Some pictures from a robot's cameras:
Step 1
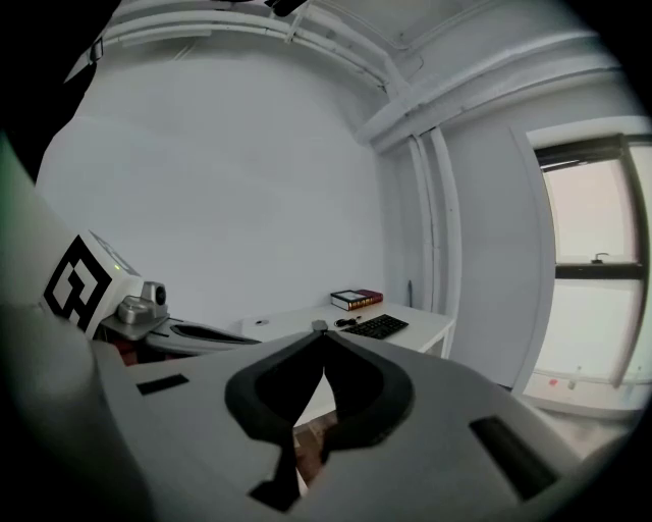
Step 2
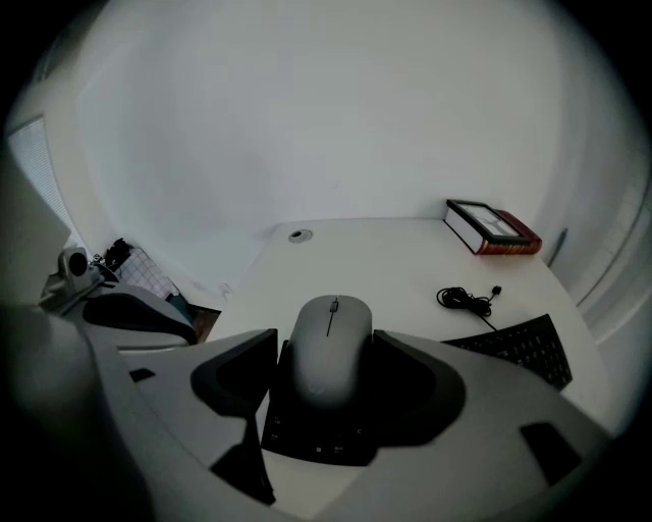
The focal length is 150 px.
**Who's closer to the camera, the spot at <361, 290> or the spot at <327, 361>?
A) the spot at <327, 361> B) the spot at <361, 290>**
A

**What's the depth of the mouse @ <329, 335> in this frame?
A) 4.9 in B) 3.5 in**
B

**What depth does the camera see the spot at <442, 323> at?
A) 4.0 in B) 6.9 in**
B

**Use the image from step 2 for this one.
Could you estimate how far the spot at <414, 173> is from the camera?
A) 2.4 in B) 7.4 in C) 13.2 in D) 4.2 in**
C

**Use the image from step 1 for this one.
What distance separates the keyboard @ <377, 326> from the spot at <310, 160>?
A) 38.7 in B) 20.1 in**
A

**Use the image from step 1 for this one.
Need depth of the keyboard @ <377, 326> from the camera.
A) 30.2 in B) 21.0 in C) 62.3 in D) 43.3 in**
B

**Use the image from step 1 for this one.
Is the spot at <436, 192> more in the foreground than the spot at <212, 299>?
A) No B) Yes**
A

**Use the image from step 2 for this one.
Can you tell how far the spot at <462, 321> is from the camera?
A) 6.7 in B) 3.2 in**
A

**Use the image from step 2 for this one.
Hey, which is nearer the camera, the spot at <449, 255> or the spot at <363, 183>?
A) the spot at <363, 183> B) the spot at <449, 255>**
B

